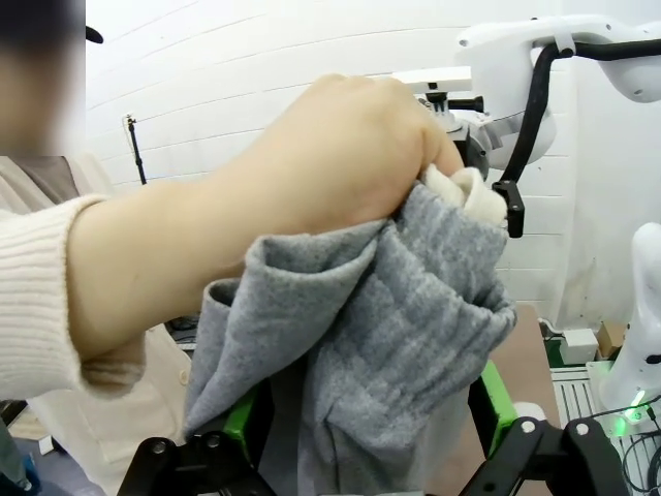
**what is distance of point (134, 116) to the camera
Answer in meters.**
1.98 metres

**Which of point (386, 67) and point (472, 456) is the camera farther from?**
Point (386, 67)

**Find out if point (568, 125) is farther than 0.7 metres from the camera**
Yes

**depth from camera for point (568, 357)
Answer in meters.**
1.37 metres

